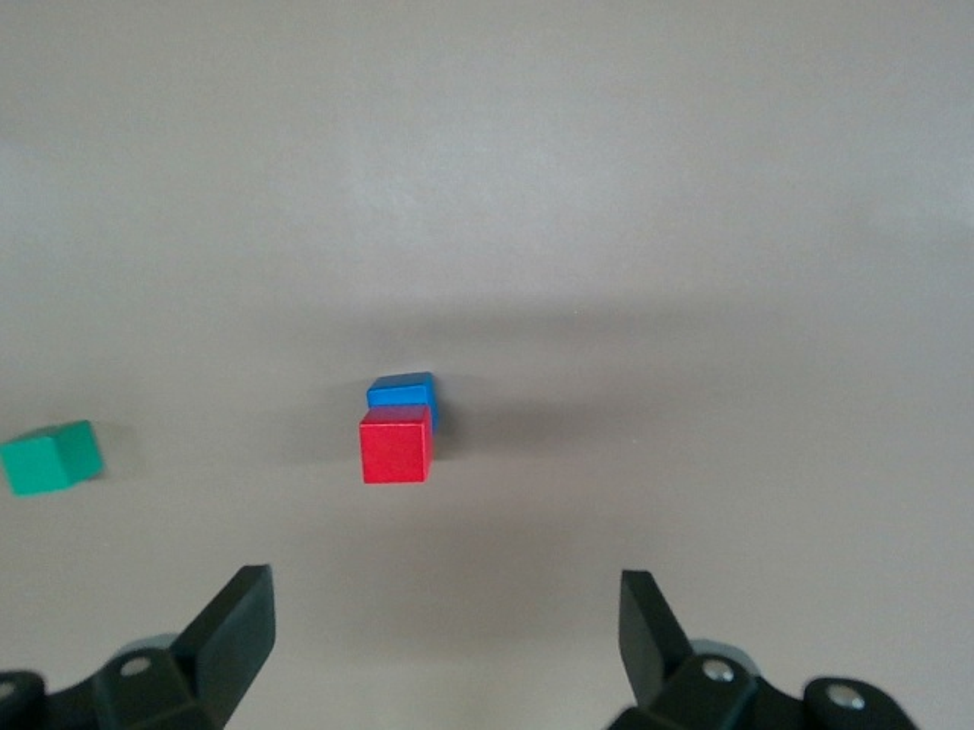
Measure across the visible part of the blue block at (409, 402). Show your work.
Real size: about 5.7 cm
Edges: (367, 402), (436, 402)
Size in pixels = 436 - 367 = 69 px
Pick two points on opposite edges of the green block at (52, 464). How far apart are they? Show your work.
Real size: about 5.6 cm
Edges: (42, 429), (60, 490)
Size in pixels = sqrt((60 - 42)^2 + (490 - 429)^2) = 64 px
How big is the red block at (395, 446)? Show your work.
Real size: about 6.0 cm
Edges: (395, 406), (395, 482)
Size in pixels = 482 - 406 = 76 px
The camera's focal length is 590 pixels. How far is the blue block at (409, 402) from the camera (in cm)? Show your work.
Depth = focal length * real size / size in pixels = 590 * 5.7 / 69 = 48.7 cm
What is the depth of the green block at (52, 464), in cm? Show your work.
Depth = focal length * real size / size in pixels = 590 * 5.6 / 64 = 51.6 cm
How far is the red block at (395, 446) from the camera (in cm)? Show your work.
Depth = focal length * real size / size in pixels = 590 * 6.0 / 76 = 46.6 cm
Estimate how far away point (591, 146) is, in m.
0.494
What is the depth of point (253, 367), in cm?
53.4
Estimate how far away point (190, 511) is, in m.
0.563
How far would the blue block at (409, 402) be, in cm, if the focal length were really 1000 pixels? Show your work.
Depth = focal length * real size / size in pixels = 1000 * 5.7 / 69 = 82.6 cm
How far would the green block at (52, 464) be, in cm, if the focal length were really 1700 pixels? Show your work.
Depth = focal length * real size / size in pixels = 1700 * 5.6 / 64 = 148.8 cm
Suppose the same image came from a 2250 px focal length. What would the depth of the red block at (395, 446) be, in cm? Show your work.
Depth = focal length * real size / size in pixels = 2250 * 6.0 / 76 = 177.6 cm
